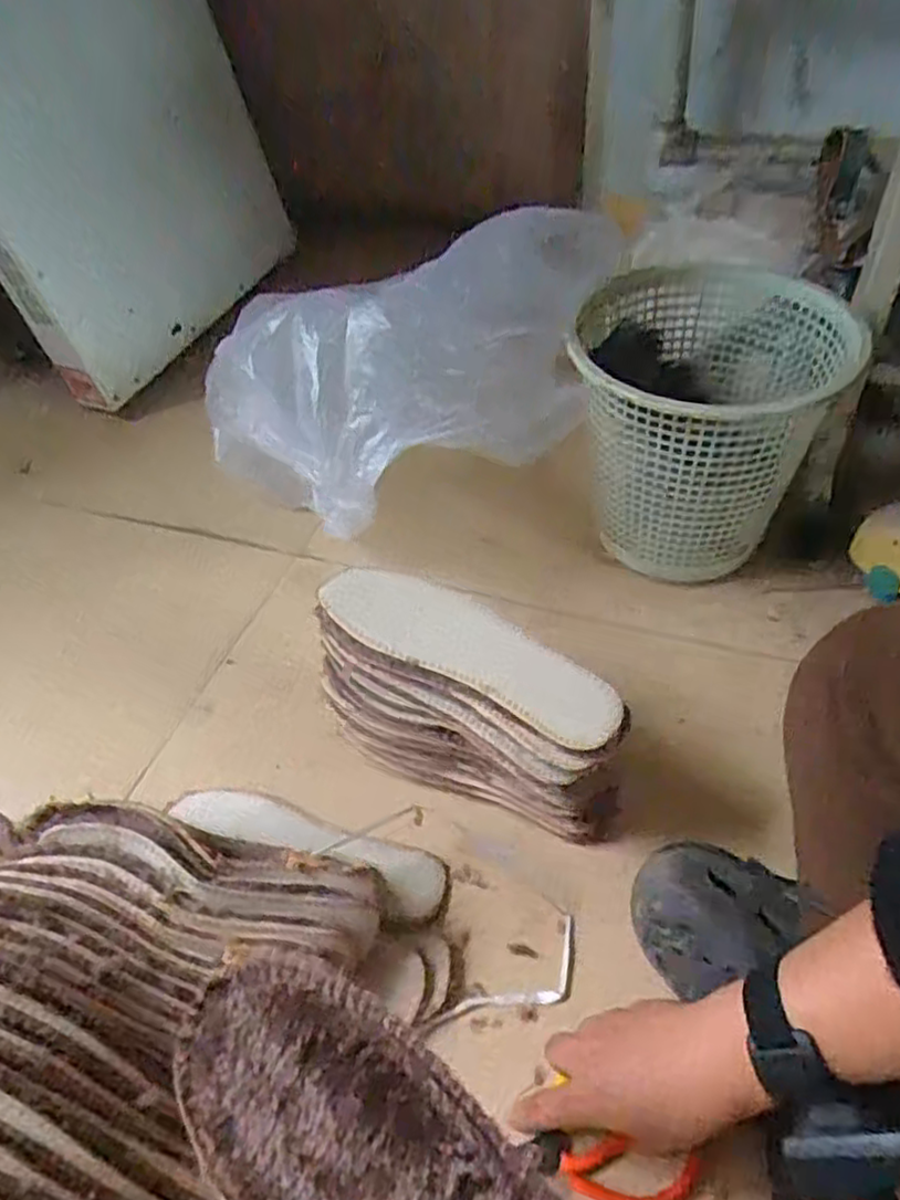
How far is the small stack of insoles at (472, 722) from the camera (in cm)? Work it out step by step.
Edges: (315, 609), (629, 728)
Physical span ≈ 25.9 cm
Span in the image = sqrt((629 - 315)^2 + (728 - 609)^2) = 336 px
Focal length ≈ 770 px
Depth = focal length * physical span / span in the image = 770 * 25.9 / 336 = 59.4 cm
